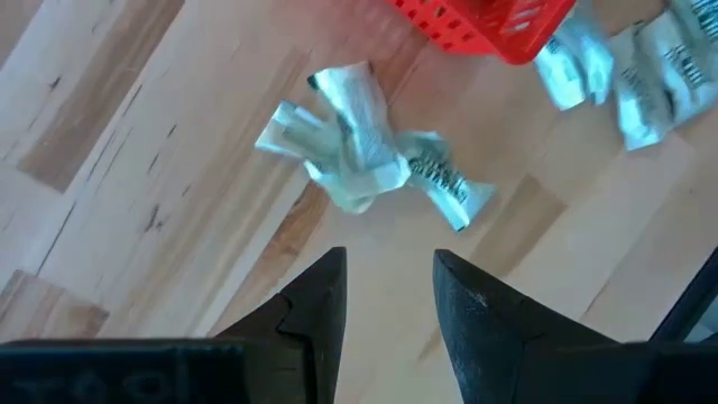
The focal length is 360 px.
(1) The bright red low-walled plastic basket @ (x=505, y=28), left or right of the fingertips, and how much (centimetres)? Use signs: + is right.
Solution: +4.3
(2) Give the lateral move that would center the gripper on the packet @ (x=460, y=196). Give it in centimetres. Count right as positive.
Solution: +3.8
(3) Ignoring left-right and up-down, how far ahead of the fingers along the gripper's pointing direction is the bright red low-walled plastic basket @ (x=505, y=28) (centimetres)?
Solution: 5.1
